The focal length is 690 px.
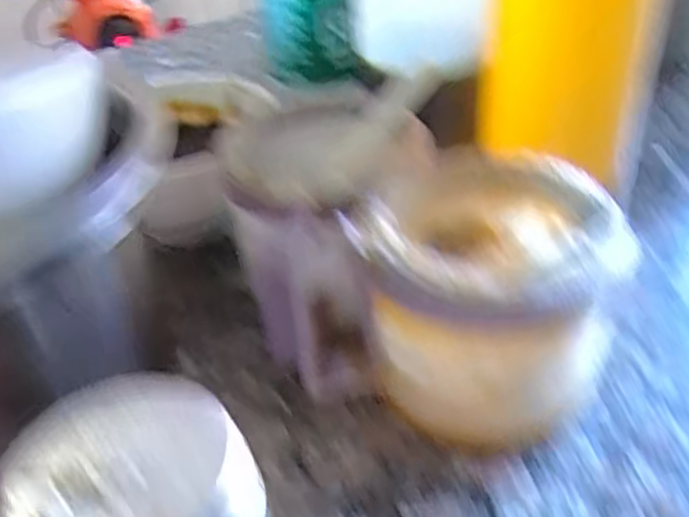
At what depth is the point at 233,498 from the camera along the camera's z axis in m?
0.154

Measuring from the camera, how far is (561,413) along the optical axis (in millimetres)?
254

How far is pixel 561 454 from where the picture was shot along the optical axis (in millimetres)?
242

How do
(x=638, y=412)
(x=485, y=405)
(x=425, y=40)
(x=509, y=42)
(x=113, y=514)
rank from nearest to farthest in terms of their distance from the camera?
(x=113, y=514)
(x=485, y=405)
(x=638, y=412)
(x=509, y=42)
(x=425, y=40)

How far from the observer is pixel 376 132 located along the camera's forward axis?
11.95 inches

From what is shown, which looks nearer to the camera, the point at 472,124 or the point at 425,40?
the point at 472,124

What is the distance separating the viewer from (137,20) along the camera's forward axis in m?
0.855

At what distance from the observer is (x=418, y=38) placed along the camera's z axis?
1.424 feet

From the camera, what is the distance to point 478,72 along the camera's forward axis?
30.7 centimetres

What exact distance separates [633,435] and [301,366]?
12.4 cm

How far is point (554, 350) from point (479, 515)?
6.1 cm

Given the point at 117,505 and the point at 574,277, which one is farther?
the point at 574,277

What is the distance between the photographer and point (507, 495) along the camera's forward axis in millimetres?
232

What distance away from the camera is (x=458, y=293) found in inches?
8.45

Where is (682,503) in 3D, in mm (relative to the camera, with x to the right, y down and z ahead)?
(111, 81, 228)

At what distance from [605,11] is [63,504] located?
0.874 feet

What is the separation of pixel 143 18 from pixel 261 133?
0.592 m

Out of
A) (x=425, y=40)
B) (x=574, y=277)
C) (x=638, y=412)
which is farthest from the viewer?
(x=425, y=40)

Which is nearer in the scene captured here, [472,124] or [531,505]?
[531,505]

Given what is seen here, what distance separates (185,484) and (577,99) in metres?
0.254

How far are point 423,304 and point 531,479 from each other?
0.073 m

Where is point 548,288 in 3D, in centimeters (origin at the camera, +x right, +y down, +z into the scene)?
(6.2, 0.9, 20.9)

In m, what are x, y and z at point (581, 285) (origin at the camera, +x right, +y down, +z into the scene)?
(0.071, 0.008, 0.208)
